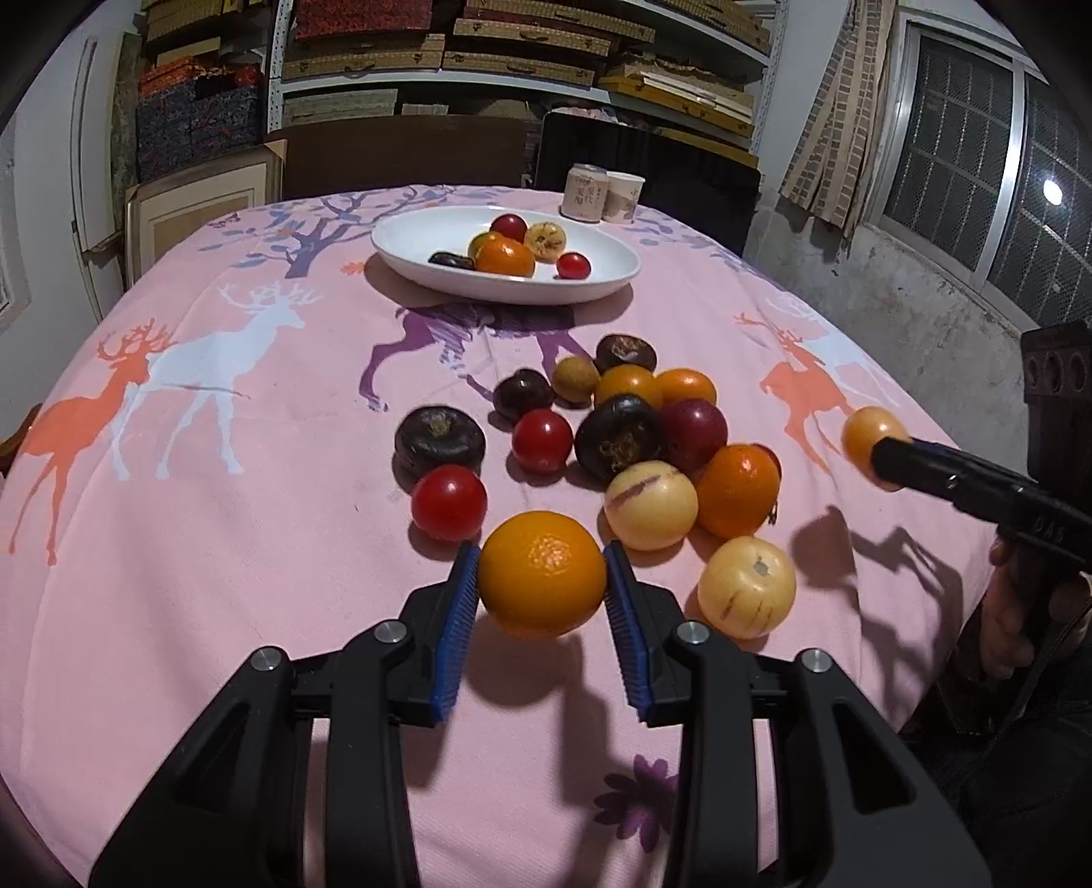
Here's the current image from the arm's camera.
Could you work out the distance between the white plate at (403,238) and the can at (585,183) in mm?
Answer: 329 millimetres
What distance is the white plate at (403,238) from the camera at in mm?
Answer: 364 millimetres
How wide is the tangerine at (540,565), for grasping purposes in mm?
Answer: 34 millimetres
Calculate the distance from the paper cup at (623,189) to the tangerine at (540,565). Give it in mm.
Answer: 656 millimetres
